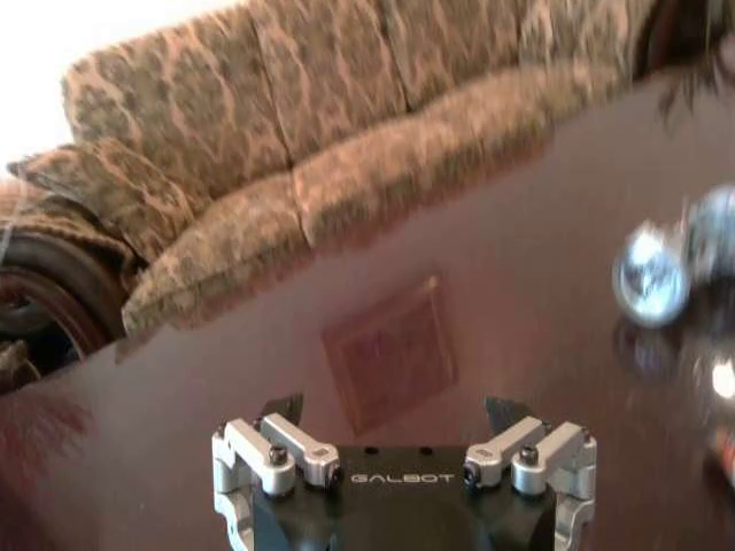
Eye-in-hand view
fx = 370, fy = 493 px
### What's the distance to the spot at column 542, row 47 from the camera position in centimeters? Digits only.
148.7

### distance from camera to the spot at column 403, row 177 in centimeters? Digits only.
100.3

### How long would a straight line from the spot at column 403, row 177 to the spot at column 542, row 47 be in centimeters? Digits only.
91.3

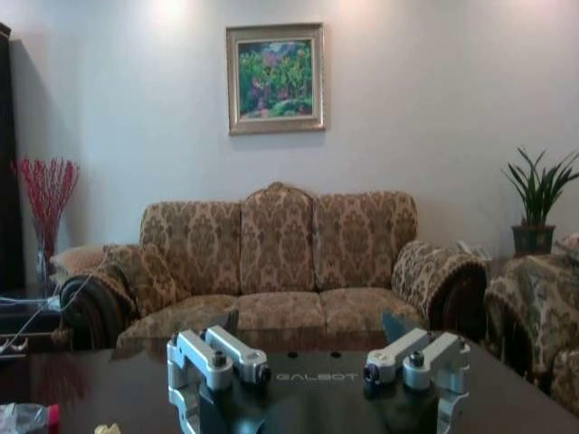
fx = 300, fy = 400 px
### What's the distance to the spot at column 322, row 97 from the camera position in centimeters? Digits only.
234.7

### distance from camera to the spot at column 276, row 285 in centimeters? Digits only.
202.4

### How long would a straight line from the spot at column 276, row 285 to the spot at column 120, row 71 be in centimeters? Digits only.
186.2

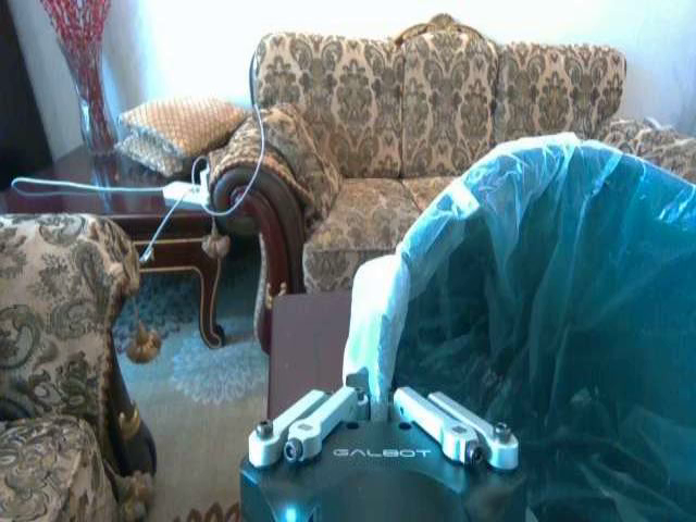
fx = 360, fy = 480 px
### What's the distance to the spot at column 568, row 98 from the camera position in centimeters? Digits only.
187.0

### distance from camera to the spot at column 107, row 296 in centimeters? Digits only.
77.3

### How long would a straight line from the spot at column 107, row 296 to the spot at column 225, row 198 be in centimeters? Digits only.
52.0

